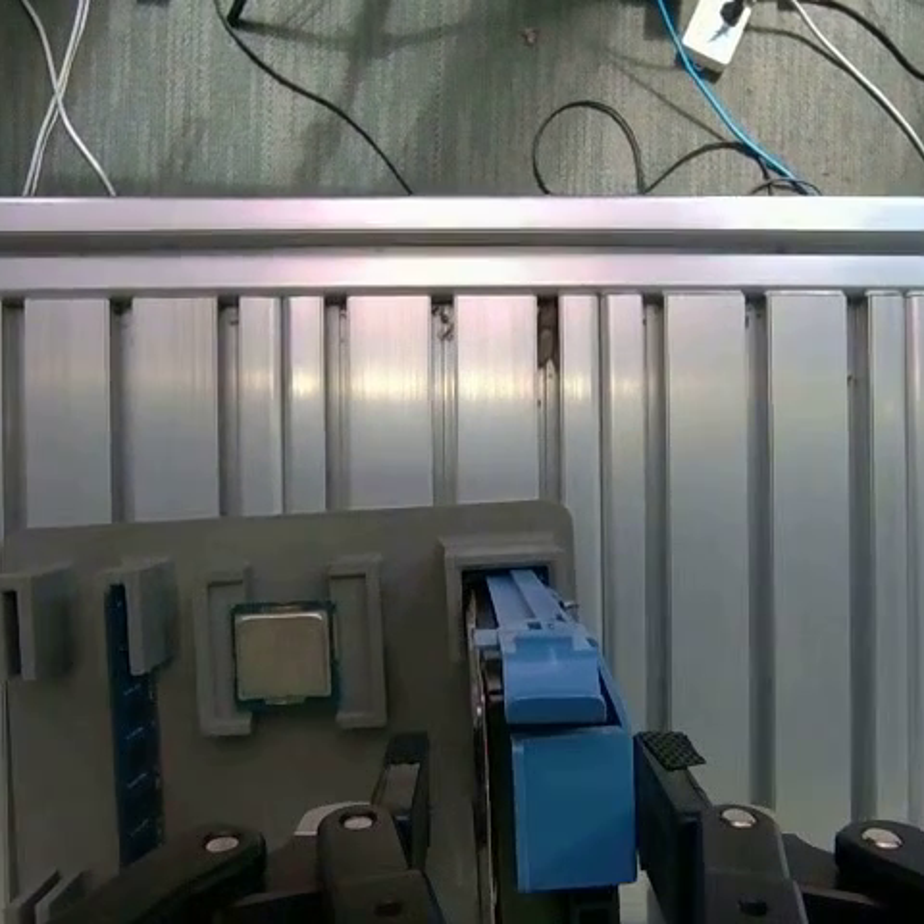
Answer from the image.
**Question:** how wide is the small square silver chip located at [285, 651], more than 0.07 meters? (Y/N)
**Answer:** N

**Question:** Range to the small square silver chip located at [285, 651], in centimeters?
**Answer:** I'd say 26.3 centimeters.

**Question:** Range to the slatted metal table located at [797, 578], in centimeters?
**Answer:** Close to 29.2 centimeters.

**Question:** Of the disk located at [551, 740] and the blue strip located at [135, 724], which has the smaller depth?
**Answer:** The closer one is the disk.

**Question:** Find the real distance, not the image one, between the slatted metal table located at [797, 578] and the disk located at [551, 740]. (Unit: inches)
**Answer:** The distance is about 7.8 inches.

